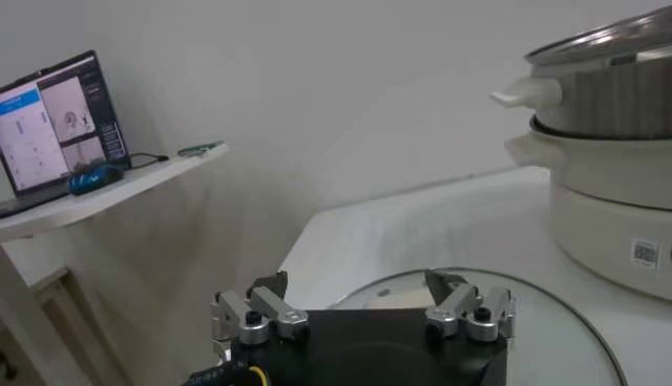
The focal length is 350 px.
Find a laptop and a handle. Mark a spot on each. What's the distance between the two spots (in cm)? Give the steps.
Laptop: at (61, 136), depth ~ 79.4 cm
Handle: at (536, 92), depth ~ 30.3 cm
Difference across the image ~ 81.4 cm
Depth difference = 79.4 - 30.3 = 49.1 cm
Straight-line distance = sqrt(difference across the image**2 + depth difference**2) = sqrt(81.4**2 + 49.1**2) = 95.1 cm
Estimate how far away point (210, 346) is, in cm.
104.0
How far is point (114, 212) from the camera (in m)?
0.95
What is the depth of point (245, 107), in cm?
75.8
